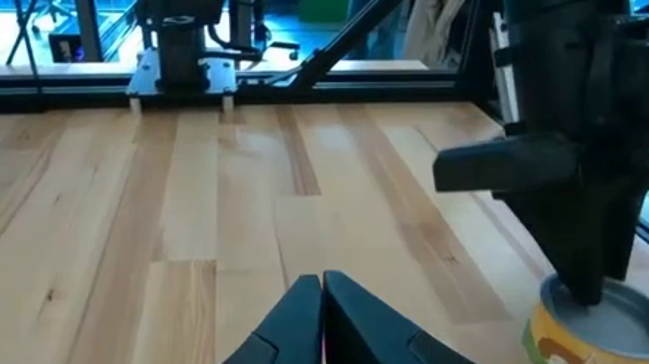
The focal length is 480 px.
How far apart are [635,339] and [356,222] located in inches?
7.28

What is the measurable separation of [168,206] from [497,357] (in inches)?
9.99

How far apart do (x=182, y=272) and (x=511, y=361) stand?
20.1 centimetres

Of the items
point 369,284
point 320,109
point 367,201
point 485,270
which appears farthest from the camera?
point 320,109

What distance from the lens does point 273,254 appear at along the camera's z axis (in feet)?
1.071

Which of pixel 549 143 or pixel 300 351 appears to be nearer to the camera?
pixel 300 351

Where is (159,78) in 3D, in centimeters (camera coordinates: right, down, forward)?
(-19.9, -12.4, 56.0)

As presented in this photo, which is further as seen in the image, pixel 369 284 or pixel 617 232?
pixel 369 284

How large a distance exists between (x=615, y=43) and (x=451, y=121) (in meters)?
0.338

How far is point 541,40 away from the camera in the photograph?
0.243 meters

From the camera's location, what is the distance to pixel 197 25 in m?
0.527

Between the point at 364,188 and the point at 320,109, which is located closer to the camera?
the point at 364,188

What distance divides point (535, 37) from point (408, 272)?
157 mm

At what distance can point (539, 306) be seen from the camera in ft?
0.842

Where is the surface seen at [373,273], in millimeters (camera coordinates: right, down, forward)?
(32, 61, 318)

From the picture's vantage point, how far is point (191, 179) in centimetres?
40.9

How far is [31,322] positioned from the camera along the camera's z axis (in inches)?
9.93

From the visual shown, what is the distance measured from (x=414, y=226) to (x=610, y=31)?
184mm

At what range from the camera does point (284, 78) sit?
586mm

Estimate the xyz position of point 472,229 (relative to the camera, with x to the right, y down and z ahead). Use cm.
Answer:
(11.1, 3.7, 37.2)

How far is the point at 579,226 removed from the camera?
0.241 m

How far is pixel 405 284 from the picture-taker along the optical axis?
310 millimetres

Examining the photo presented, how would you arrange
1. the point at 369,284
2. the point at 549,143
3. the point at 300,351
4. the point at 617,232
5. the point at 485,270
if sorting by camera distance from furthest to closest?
1. the point at 485,270
2. the point at 369,284
3. the point at 617,232
4. the point at 549,143
5. the point at 300,351
